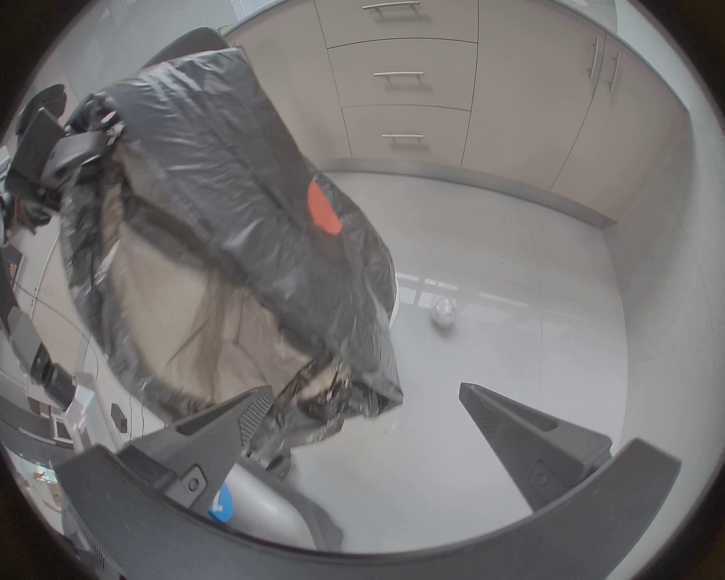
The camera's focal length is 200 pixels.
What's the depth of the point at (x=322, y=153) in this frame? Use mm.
I'd estimate 764mm.

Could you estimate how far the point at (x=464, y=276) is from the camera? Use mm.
About 566mm from the camera.

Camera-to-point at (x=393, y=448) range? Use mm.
406mm, roughly.

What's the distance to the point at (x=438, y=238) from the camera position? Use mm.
I'd say 638mm.

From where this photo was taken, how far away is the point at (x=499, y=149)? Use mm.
About 499mm from the camera.

